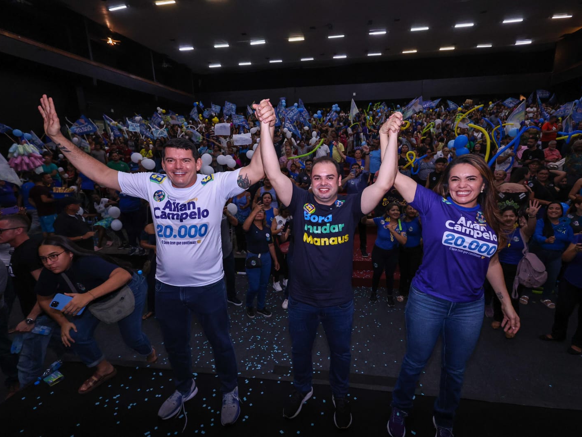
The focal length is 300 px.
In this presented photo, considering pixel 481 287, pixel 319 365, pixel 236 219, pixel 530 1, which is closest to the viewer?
pixel 481 287

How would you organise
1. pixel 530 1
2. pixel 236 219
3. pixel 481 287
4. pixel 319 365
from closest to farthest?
pixel 481 287, pixel 319 365, pixel 236 219, pixel 530 1

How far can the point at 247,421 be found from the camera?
2.32 m

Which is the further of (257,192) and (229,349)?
(257,192)

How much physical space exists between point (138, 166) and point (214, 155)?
8.11 feet

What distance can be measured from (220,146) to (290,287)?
25.9ft

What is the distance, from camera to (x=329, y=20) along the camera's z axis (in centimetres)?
1239

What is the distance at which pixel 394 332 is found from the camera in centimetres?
368

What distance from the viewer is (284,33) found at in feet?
45.7

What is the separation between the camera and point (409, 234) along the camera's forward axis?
4.19 meters

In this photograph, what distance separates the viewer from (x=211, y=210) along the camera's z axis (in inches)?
80.3

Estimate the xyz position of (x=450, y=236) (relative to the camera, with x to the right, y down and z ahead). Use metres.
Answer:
(0.96, 0.11, 1.77)

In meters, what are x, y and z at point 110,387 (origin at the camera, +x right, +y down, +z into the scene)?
(-1.61, 1.52, 2.75)

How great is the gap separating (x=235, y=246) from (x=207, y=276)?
4.37m

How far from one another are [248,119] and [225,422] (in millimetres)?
13095

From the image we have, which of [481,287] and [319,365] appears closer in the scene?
[481,287]

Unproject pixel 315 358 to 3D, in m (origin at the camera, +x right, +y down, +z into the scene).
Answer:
(0.27, 1.50, 3.21)

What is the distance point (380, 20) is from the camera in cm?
1241

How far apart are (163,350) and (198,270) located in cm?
200

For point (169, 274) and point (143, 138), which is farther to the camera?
point (143, 138)

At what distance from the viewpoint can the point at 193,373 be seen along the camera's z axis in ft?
9.01

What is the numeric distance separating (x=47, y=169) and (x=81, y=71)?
25.8ft

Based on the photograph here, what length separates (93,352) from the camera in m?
2.69
